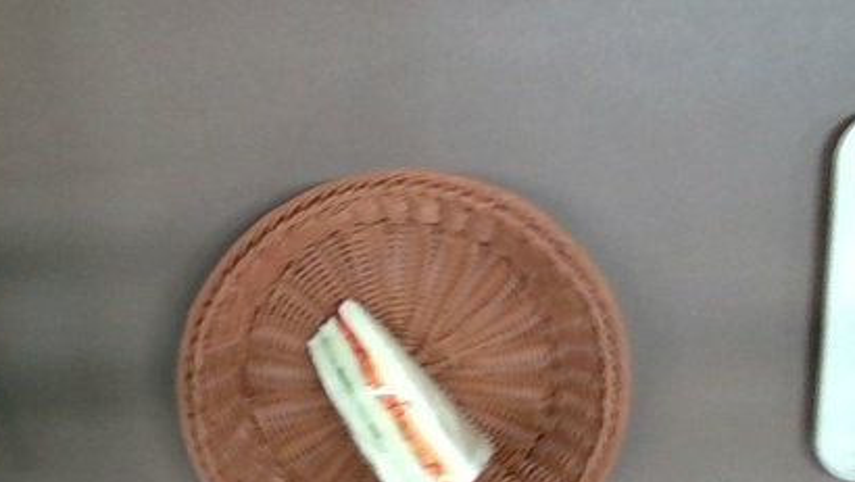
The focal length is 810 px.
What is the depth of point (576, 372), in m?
0.553
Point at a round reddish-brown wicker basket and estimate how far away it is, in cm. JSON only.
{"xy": [257, 453], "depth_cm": 57.7}
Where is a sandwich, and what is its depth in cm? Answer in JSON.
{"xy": [393, 416], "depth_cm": 49.3}
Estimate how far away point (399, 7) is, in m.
0.530
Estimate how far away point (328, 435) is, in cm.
58.4
